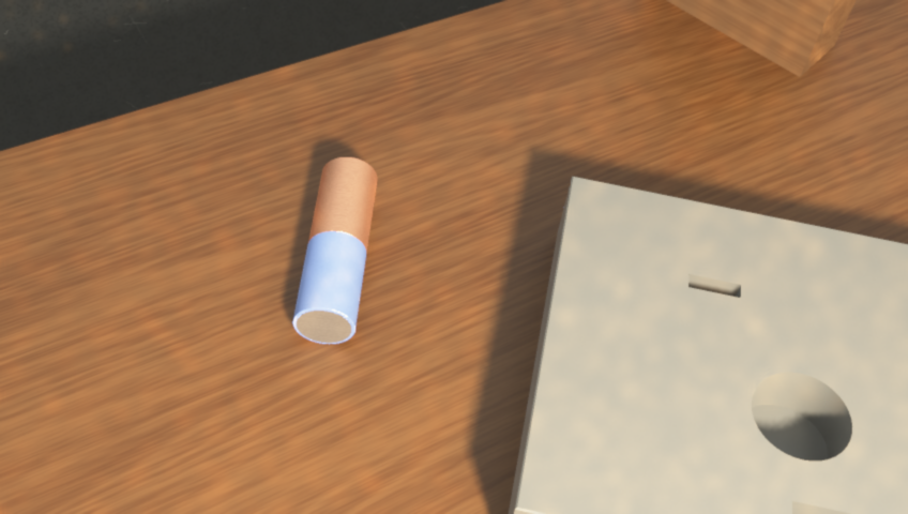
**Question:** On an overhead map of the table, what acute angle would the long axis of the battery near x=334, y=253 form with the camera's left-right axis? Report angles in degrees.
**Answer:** 86°

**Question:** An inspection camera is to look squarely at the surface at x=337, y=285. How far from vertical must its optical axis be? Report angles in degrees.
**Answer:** 18°

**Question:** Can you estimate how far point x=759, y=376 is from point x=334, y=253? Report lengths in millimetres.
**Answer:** 145 mm

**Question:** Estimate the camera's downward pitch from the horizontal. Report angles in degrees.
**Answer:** 51°

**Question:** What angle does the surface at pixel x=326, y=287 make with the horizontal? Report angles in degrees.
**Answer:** 3°

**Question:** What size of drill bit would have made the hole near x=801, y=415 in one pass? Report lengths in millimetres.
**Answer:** 31 mm

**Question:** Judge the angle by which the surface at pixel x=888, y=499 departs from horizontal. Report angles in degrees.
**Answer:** 0°

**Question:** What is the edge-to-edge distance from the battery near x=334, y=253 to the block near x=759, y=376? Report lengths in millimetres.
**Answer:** 62 mm

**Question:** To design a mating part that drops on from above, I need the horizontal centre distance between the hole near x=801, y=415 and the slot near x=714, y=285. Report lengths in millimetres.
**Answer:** 52 mm

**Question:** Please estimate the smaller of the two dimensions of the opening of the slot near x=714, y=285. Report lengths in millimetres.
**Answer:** 6 mm

